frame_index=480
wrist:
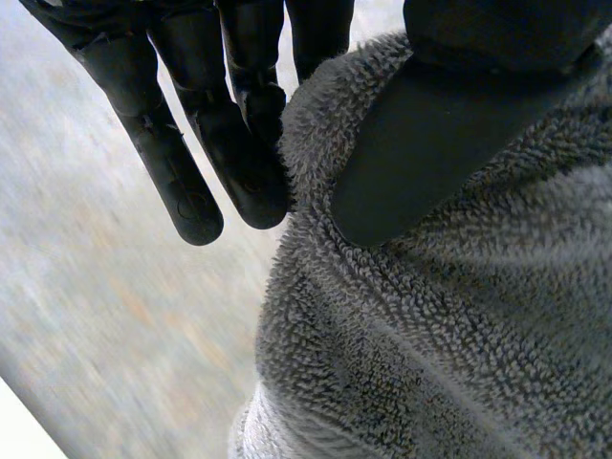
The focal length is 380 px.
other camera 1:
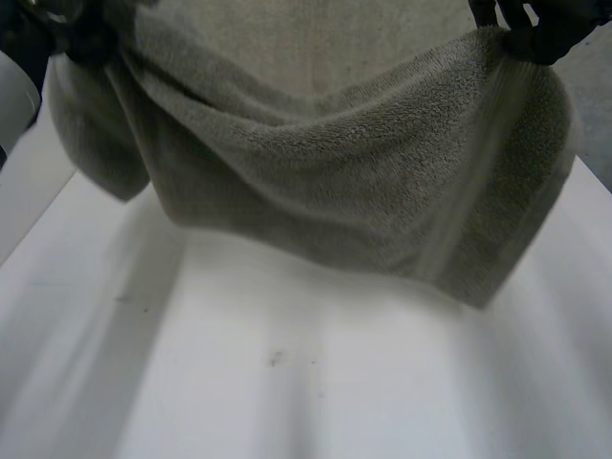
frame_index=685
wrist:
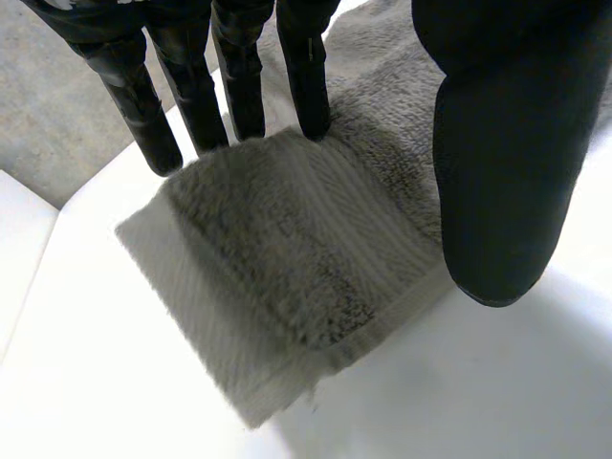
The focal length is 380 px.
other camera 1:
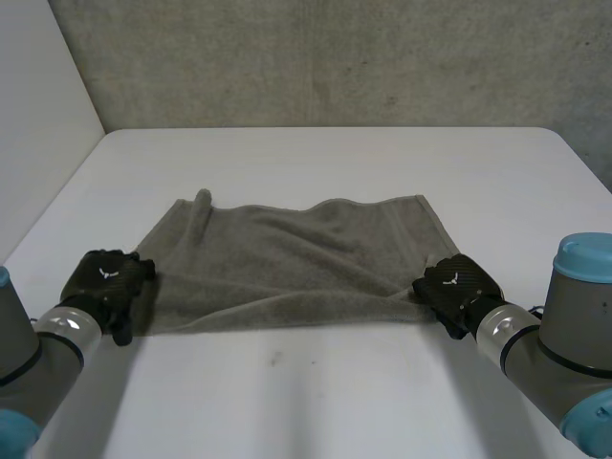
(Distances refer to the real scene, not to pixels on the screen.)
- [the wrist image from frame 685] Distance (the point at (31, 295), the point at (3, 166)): 27.4 centimeters
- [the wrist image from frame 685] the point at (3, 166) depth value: 59.6 centimeters
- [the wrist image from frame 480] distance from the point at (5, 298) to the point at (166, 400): 33.0 centimeters
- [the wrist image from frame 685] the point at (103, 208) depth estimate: 53.2 centimeters
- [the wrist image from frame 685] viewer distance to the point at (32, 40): 54.5 centimeters
